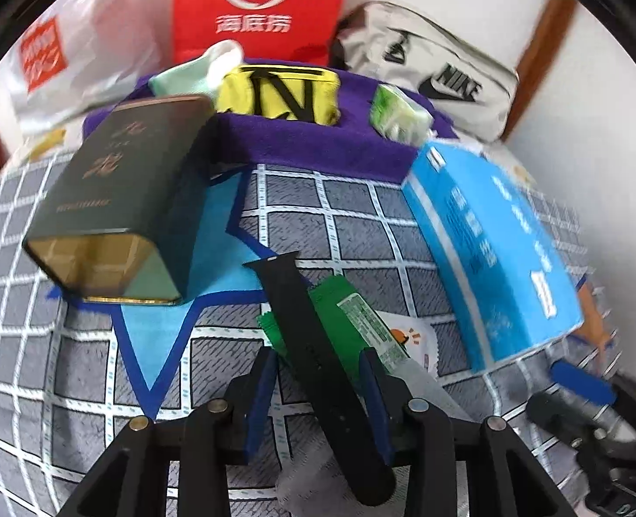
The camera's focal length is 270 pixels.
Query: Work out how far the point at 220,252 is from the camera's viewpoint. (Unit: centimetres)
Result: Close to 14.6 cm.
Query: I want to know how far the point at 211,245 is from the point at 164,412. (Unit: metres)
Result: That's roughly 0.095 m.
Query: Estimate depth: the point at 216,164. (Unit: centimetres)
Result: About 17.6 cm.
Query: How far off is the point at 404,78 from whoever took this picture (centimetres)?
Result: The depth is 31.7 cm.
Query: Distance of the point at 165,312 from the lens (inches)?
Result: Looks like 4.7 in.
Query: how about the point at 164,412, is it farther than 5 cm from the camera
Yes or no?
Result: Yes.
